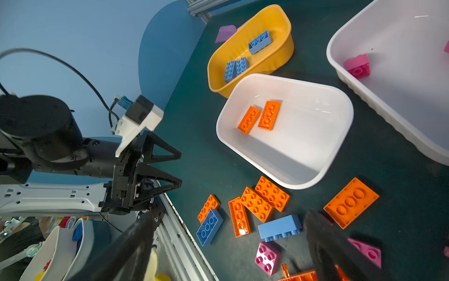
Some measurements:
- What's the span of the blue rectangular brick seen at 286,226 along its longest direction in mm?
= 69
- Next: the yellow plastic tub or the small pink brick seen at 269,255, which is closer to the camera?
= small pink brick
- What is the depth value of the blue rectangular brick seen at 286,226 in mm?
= 249
